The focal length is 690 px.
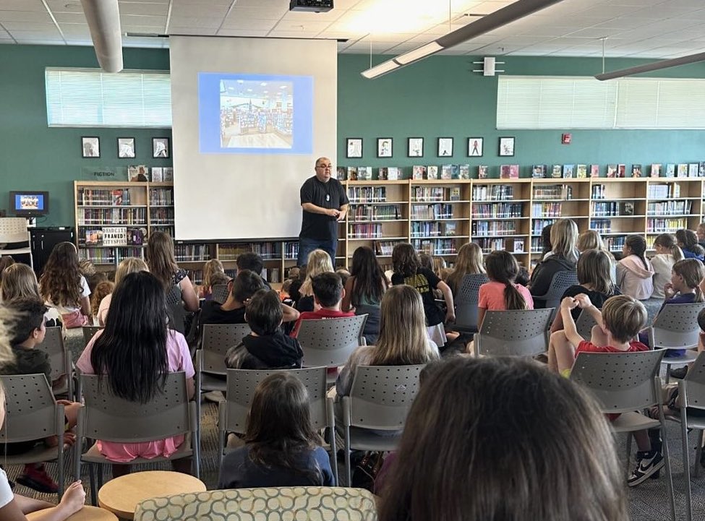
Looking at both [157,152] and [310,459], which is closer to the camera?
[310,459]

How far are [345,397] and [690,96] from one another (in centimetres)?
1088

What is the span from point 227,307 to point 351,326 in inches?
35.2

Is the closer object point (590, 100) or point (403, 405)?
point (403, 405)

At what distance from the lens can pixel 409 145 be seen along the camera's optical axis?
10883 millimetres

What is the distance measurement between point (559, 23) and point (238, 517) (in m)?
8.19

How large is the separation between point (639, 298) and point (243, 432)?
478 centimetres

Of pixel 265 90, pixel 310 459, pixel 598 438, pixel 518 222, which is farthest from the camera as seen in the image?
pixel 518 222

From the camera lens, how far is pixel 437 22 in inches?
326

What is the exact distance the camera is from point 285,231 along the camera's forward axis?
32.4ft

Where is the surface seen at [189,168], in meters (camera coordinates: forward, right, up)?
(9.42, -2.24, 1.27)

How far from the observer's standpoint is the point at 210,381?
4.39 meters

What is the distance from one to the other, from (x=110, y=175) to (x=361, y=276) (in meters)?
5.93

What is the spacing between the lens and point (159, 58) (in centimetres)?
994

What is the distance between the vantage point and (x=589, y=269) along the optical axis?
16.3 feet

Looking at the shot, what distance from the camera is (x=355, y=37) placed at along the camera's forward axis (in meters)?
9.35

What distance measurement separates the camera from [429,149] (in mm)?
10969

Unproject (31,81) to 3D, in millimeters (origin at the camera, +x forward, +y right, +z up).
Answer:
(9578, -4486, 2505)

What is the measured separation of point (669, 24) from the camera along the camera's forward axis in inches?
339

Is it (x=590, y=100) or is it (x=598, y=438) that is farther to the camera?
(x=590, y=100)

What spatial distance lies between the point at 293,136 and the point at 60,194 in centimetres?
344

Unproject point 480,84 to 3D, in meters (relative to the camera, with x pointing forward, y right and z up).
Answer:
(11.03, 2.06, 2.84)

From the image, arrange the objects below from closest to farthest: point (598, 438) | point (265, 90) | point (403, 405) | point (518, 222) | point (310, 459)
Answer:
point (598, 438) < point (310, 459) < point (403, 405) < point (265, 90) < point (518, 222)
